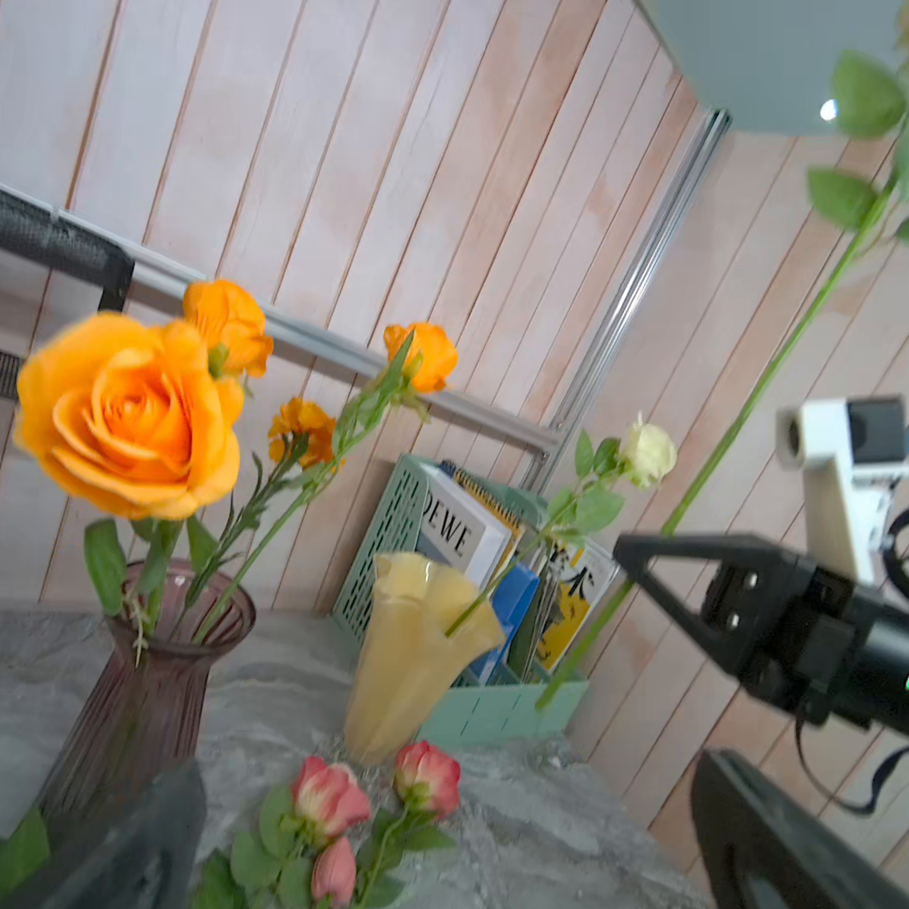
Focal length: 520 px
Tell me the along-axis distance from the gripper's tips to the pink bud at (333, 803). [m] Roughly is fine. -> 0.23
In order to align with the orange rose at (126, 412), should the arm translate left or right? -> left
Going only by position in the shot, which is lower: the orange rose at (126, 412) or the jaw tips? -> the jaw tips
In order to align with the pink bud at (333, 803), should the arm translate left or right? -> left
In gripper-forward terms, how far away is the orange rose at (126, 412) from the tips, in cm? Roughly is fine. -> 12
